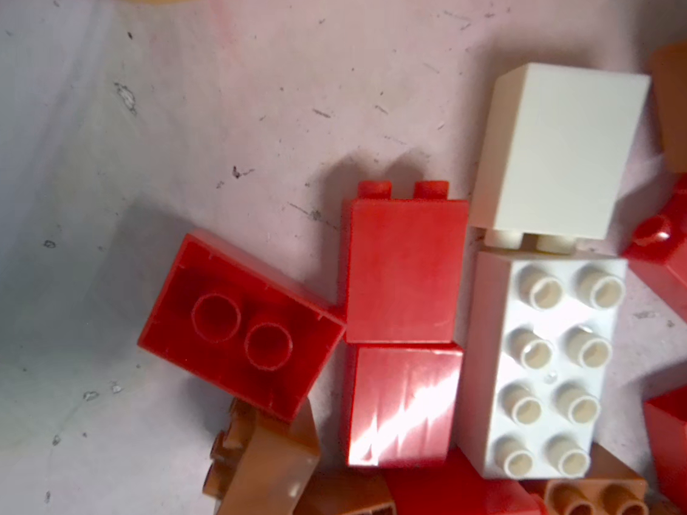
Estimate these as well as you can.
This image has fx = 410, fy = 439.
(1) How far is the tipped brown brick at pixel <262, 479> located from the spot at pixel <186, 146>? Report lengths in inches. No need to be exact.
Solution: 4
(2) Is the spot at pixel <649, 496> more remote from the camera than the spot at pixel <118, 144>? True or false?
Solution: true
(3) Compute the norm of the vector from the spot at pixel <523, 501> to the spot at pixel <254, 433>. Report lengths in inches. No need to be exact.
Solution: 3
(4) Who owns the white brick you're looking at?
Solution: I can't tell who owns it from this picture.
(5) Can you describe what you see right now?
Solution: I see red, white and brown toy building bricks lying on a pale, scuffed surface, some of them on their sides.
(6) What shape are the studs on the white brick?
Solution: They are short, round, hollow cylinders.
